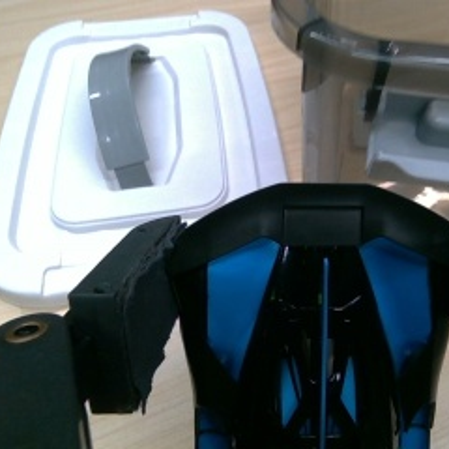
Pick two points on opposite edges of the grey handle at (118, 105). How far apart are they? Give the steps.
True size ≈ 8.2 cm
Opposite edges: (118, 51), (120, 188)
Size in pixels = sqrt((120 - 118)^2 + (188 - 51)^2) = 137 px
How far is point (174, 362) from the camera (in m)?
0.189
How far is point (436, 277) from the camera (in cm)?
8.3
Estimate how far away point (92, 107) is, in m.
0.224
